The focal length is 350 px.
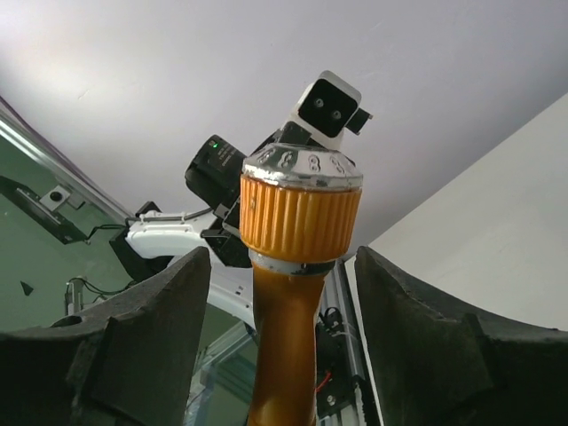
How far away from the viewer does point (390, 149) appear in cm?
77.0

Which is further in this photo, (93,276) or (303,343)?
(93,276)

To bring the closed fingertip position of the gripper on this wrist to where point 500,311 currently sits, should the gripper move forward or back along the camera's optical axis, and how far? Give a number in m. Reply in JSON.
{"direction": "forward", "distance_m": 0.294}

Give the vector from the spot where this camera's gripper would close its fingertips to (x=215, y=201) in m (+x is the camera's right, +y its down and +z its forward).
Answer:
(-0.076, -0.029, 0.229)

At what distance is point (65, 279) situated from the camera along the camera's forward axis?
3.608 ft

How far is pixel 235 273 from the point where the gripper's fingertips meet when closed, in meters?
0.447

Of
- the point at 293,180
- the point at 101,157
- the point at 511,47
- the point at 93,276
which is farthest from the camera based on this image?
the point at 93,276

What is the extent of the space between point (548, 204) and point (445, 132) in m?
0.296

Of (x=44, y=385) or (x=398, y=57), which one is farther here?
(x=398, y=57)

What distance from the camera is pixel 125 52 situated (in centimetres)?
68.6

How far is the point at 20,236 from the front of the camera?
105.1cm

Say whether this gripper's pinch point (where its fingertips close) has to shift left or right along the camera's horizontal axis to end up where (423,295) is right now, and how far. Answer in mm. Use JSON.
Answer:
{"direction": "right", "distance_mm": 38}

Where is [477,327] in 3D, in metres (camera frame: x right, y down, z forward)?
(0.037, 0.022, 0.066)

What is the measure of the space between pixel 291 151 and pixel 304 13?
25.99 inches

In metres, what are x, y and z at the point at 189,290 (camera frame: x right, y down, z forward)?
(-0.032, 0.026, 0.114)

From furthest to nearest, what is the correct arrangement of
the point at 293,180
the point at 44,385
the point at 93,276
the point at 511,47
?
the point at 93,276
the point at 511,47
the point at 293,180
the point at 44,385

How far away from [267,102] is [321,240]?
2.215 ft

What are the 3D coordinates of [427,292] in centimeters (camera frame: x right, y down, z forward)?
(3.8, 2.2, 9.4)

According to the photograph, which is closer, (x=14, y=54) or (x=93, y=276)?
(x=14, y=54)

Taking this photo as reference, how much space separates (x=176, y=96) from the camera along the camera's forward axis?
2.375 ft

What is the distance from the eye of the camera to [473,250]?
1.797ft

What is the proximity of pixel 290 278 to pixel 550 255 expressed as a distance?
0.485 m

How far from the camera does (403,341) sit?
3.54 inches

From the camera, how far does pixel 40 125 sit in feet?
2.482

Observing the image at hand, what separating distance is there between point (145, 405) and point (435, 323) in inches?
2.67

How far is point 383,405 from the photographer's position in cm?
10.8

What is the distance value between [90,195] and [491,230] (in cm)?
82.2
